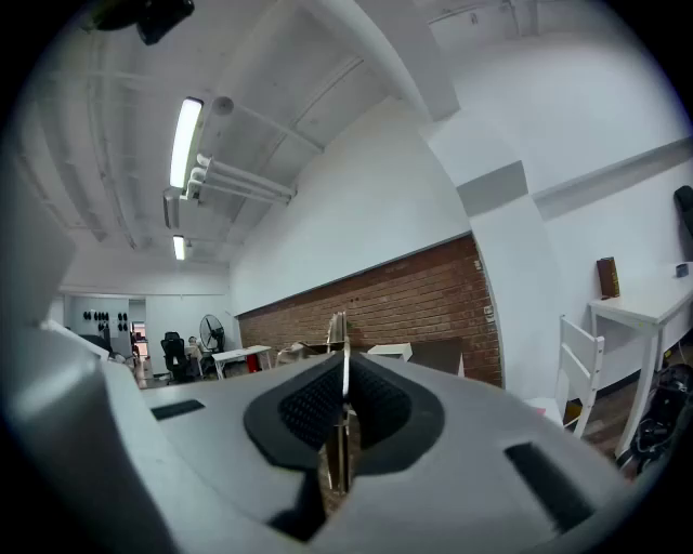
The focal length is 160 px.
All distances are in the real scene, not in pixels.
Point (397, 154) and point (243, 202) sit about 8.2 ft from each other.
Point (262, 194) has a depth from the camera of 6.4 ft.
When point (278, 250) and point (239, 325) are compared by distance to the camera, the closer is point (278, 250).
